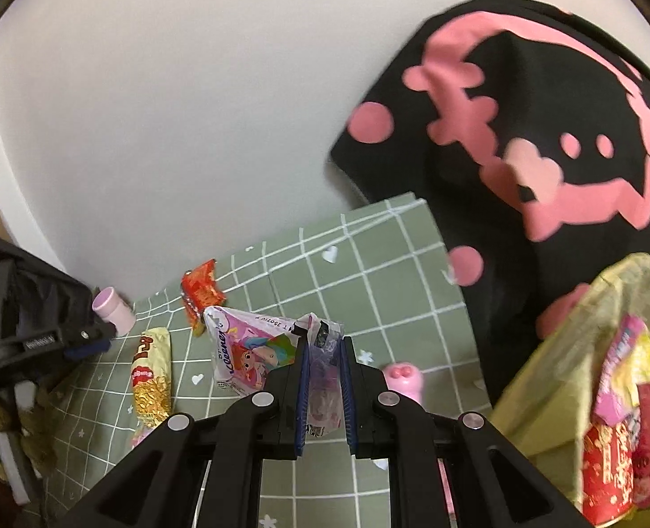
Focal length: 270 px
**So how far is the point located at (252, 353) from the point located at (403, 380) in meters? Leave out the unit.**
0.122

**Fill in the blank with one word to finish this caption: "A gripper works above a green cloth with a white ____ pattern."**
Grid

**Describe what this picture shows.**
A black two-jawed gripper reaches over a green checked cloth scattered with colorful wrapped packets and a pink cup, beside a black fabric with a pink cartoon design and an open yellow bag of red packets.

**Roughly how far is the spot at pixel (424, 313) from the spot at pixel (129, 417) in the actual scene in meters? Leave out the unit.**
0.346

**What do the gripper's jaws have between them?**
A shiny plastic packet

